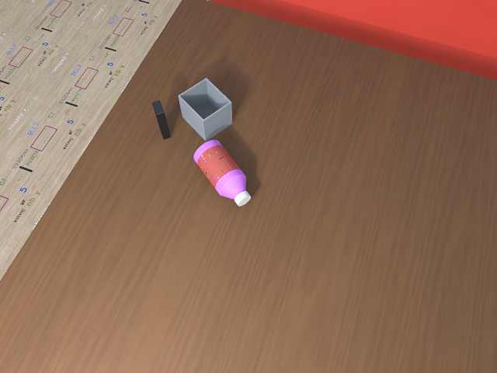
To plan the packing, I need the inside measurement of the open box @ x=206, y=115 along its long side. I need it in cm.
Around 7.8 cm
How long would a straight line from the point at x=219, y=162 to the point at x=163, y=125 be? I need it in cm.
Around 15.1 cm
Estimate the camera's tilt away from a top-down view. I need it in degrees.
Around 27 deg
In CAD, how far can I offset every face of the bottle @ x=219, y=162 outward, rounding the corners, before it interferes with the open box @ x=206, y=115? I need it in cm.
Around 3.9 cm
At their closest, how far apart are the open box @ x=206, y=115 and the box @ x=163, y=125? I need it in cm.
Around 4.1 cm
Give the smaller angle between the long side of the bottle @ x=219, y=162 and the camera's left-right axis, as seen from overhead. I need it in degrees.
Around 55 deg
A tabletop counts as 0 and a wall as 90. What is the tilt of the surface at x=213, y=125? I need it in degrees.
Around 90 deg
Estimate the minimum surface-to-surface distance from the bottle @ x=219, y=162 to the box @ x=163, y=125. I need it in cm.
Around 9.0 cm
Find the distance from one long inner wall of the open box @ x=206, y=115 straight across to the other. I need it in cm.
Around 6.8 cm
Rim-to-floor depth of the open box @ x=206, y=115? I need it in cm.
Around 7.1 cm
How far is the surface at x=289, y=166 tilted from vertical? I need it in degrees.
Around 90 deg
